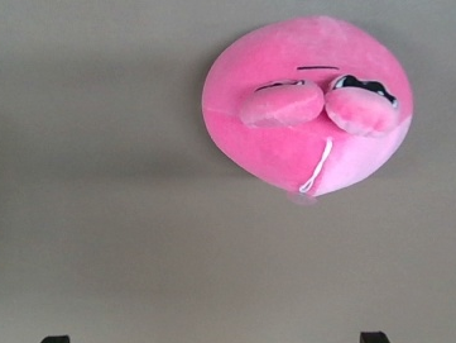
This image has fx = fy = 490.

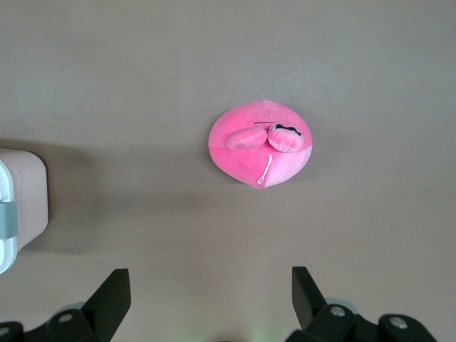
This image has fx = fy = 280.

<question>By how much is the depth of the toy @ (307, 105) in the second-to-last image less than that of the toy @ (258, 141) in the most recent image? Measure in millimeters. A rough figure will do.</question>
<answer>72 mm</answer>
